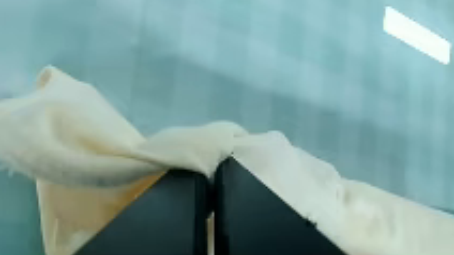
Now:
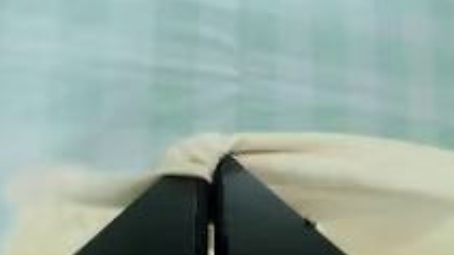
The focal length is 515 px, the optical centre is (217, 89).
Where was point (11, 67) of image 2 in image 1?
out of view
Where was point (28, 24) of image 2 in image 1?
out of view
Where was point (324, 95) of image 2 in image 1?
out of view
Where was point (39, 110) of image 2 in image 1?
out of view
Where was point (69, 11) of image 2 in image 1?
out of view
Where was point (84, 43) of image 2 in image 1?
out of view
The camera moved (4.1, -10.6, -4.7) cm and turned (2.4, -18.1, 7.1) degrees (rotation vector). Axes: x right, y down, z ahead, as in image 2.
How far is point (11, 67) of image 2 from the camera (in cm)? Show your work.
Match in image 1: out of view, so can't triangulate
Depth: about 38.2 cm
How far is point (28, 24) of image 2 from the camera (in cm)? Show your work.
Match in image 1: out of view, so can't triangulate
Depth: about 39.4 cm
